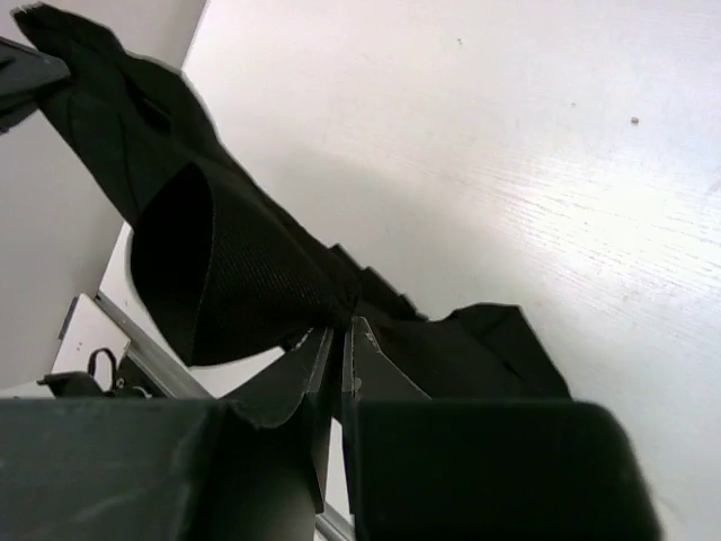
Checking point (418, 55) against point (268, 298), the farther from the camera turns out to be point (418, 55).
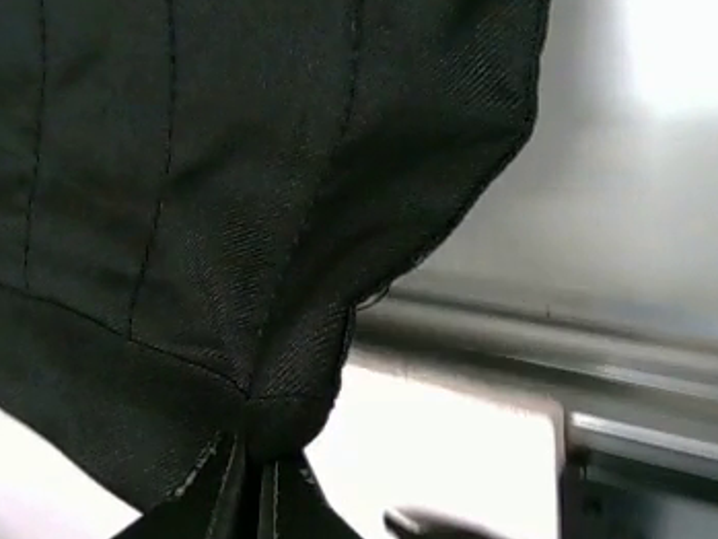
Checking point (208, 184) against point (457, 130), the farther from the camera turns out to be point (208, 184).
